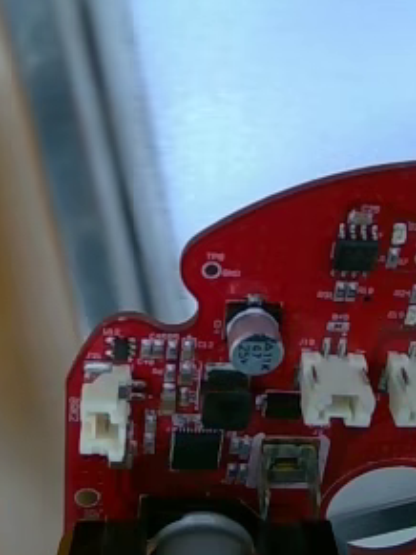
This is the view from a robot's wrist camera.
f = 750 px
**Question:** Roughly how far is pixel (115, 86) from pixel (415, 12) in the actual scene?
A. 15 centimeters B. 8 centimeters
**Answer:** B.

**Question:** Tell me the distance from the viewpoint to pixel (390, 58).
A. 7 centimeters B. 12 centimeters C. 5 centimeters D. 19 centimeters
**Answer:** D.

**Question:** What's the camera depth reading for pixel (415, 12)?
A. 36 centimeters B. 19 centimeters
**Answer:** B.

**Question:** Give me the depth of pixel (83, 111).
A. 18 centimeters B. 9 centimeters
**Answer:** A.

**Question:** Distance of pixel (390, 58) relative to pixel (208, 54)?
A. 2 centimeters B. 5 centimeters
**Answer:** B.

